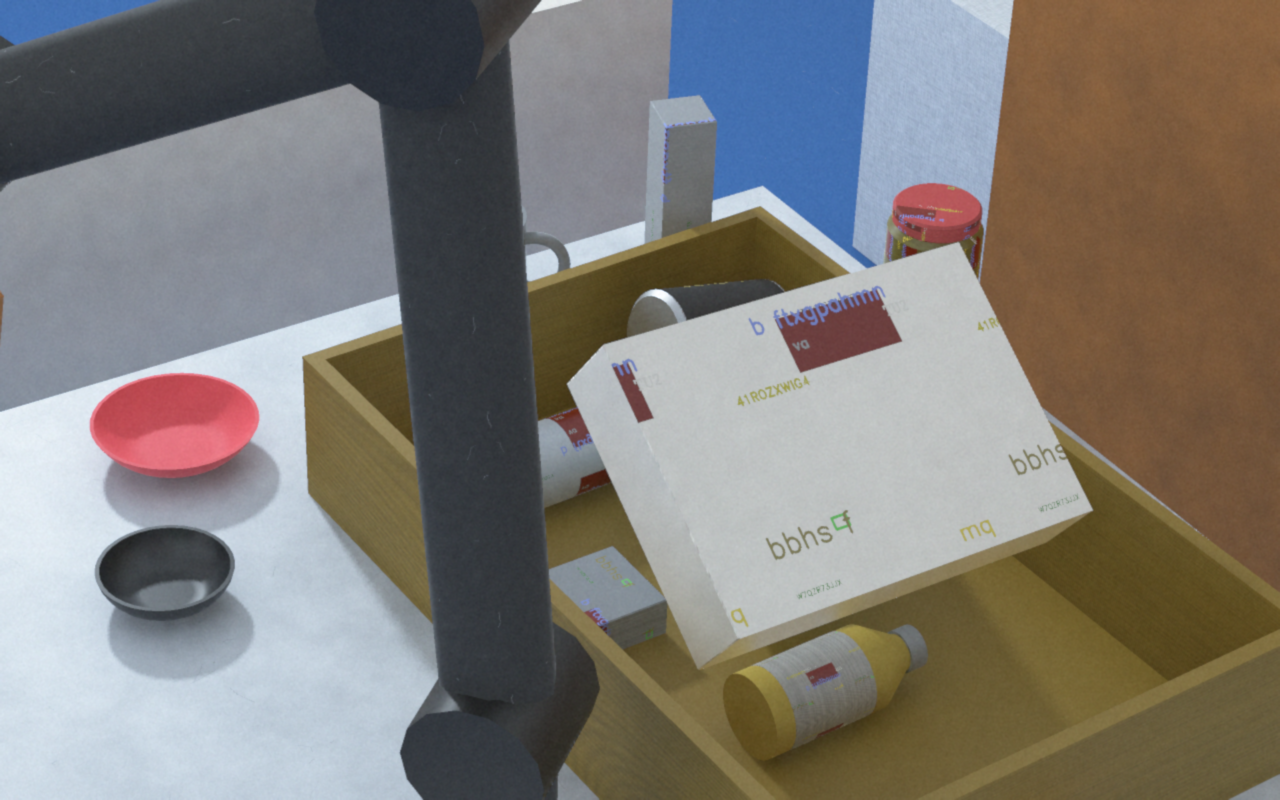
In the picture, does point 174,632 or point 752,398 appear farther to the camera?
point 174,632

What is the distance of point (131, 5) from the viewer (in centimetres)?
437.3

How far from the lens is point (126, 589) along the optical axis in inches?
76.92

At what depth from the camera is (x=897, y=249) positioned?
6.999 ft

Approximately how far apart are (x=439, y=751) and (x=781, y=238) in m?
0.674

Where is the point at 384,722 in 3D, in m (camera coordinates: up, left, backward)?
(-0.212, 0.168, -1.857)

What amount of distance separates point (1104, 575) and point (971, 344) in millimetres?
192

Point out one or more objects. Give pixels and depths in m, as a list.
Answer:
- bowl (174,424): 2.119 m

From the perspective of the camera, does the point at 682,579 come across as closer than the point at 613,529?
Yes

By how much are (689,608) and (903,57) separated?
1968mm

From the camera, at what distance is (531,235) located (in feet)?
7.325

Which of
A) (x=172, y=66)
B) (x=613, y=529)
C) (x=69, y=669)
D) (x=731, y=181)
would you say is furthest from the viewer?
(x=731, y=181)

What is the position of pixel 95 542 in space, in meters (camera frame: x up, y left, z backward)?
(-0.101, 0.385, -2.004)

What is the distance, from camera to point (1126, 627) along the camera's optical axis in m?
1.934

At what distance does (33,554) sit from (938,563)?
644 mm

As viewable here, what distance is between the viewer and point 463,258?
1431mm

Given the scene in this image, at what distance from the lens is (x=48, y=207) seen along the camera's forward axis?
89.27 inches

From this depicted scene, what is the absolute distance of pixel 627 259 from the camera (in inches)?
83.17
